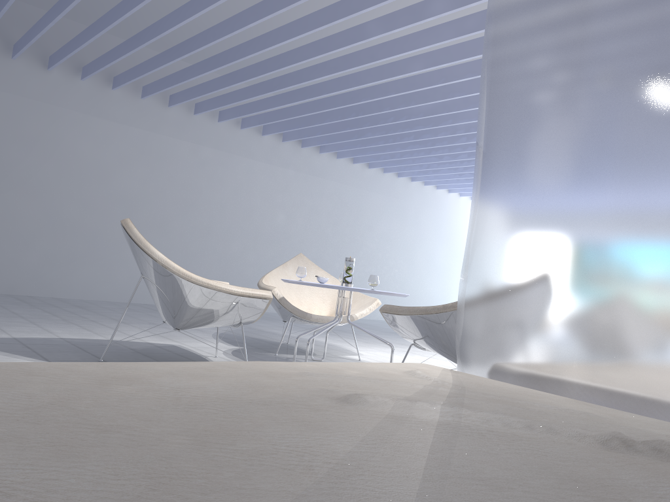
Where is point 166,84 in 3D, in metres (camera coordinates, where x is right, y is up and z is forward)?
(-1.87, 1.85, 6.45)

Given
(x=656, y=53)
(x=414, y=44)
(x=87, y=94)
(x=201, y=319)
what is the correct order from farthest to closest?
(x=87, y=94)
(x=414, y=44)
(x=201, y=319)
(x=656, y=53)

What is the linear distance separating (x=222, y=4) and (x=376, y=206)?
4712 mm

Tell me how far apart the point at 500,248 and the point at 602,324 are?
306 mm

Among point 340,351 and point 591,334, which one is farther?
point 340,351

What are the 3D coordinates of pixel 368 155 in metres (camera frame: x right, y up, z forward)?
(0.48, 1.41, 8.51)

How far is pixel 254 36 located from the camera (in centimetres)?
626

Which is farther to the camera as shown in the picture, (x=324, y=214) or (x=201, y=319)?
(x=324, y=214)

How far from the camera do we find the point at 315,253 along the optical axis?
28.9 feet

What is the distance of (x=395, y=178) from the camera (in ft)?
32.5

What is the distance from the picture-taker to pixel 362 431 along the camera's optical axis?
2.04 ft

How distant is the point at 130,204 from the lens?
6.95 metres

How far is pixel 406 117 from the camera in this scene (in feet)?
21.4

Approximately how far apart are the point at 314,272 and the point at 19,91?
3918 millimetres

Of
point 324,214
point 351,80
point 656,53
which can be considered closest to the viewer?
point 656,53

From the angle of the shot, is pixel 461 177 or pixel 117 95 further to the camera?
pixel 461 177

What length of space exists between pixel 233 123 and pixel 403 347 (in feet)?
13.1

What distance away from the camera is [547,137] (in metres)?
1.35

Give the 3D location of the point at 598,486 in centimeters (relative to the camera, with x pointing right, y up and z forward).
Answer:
(24, -22, 53)

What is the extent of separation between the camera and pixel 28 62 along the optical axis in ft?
20.2

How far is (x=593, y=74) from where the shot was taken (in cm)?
129

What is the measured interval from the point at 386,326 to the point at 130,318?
4126 millimetres

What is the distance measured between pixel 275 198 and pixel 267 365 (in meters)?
7.41
